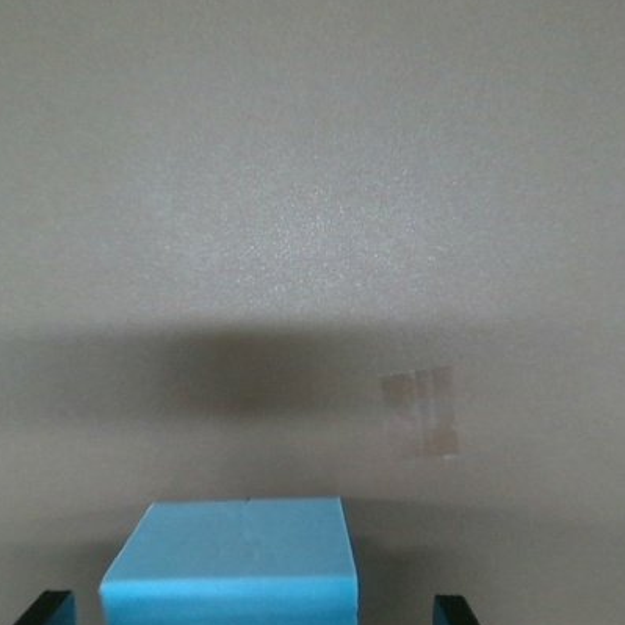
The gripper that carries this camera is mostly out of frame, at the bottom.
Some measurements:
**Please report the up or down distance, in the wrist camera image, between the gripper's pointing line and the blue block seen at <229, 597>. Report lengths in millimeters. Answer in a sentence.**
Aligning the fingers with the blue block seen at <229, 597>, as seen in the wrist camera, takes a vertical move of 13 mm up.

**Quick one: lateral offset from the jaws to the blue block seen at <229, 597> in millimeters? Answer in a sentence.**
The left/right displacement of the blue block seen at <229, 597> relative to the tool tip is 5 mm left.

